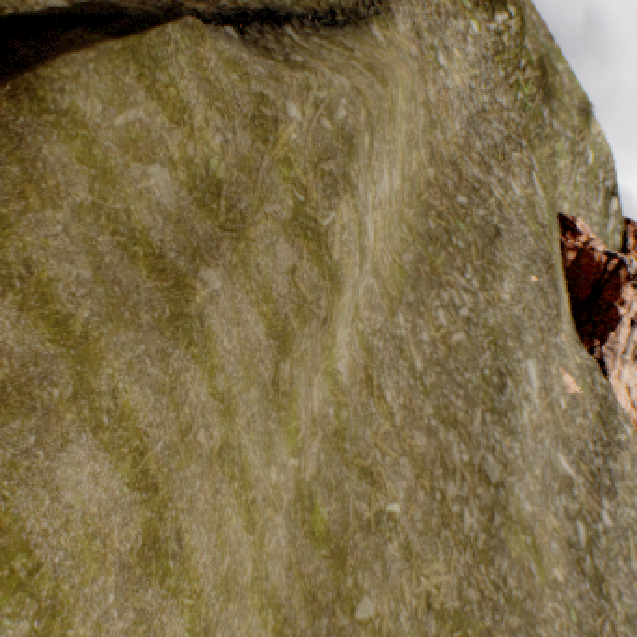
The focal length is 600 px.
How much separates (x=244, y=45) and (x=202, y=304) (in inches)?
422

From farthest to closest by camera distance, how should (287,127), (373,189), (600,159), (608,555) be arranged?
(600,159) > (608,555) > (373,189) > (287,127)

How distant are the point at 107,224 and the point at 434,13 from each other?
1527 inches

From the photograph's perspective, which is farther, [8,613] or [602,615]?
[602,615]

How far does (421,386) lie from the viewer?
85.4 feet

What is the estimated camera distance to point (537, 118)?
173 feet

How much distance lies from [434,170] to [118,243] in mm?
26452

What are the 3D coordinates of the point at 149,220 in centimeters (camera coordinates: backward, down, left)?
(-1408, -238, 414)

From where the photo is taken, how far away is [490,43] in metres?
50.7

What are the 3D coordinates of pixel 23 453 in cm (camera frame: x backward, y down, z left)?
(-929, 227, 496)

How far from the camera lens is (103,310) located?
11.8 meters

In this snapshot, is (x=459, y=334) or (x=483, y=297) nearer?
(x=459, y=334)

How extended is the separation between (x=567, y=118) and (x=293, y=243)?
158 feet

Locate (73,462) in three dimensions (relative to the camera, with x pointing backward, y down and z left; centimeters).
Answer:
(-993, 256, 435)

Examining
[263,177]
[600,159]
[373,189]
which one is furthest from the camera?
[600,159]

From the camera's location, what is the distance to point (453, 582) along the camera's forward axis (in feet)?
74.0

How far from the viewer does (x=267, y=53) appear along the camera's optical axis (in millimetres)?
21081

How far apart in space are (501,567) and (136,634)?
1822cm

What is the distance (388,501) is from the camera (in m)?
21.3

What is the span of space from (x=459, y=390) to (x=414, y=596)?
10040mm

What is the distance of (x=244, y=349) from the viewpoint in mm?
15426

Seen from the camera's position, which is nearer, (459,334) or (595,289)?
(459,334)

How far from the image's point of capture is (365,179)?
2331 cm
